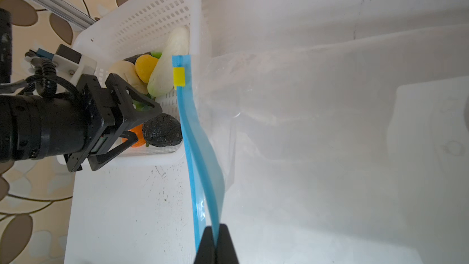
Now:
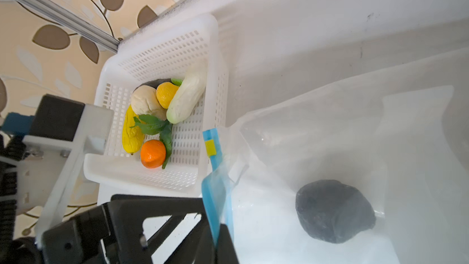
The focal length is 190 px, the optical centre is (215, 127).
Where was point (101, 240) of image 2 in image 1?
moved
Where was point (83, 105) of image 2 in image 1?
moved
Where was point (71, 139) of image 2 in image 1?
moved
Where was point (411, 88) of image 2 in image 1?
[403, 73]
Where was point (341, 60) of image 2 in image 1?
[334, 43]
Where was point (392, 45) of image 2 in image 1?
[386, 28]
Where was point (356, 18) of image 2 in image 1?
[350, 0]
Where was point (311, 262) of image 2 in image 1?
[299, 251]
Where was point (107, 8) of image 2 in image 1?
out of view
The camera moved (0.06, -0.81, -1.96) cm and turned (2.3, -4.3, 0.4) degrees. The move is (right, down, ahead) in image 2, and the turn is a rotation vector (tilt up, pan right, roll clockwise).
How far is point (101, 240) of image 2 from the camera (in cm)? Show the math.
Match in image 1: it moved, so can't triangulate
Depth by eye: about 11.4 cm
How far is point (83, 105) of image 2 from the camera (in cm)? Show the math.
Match in image 1: it moved, so can't triangulate
Depth by eye: about 13.7 cm
